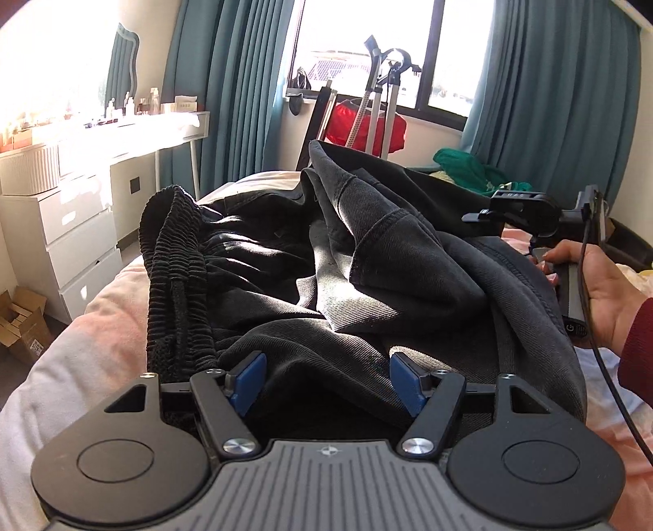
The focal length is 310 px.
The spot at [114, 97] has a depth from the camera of one hundred five centimetres.
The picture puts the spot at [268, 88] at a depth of one hundred forty-six centimetres.
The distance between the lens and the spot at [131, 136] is ninety-four centimetres.
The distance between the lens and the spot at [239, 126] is one hundred fifty-nine centimetres.
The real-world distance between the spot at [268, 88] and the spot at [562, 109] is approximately one hundred seventy-nine centimetres.
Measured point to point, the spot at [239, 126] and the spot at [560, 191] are two hundred seven centimetres apart.
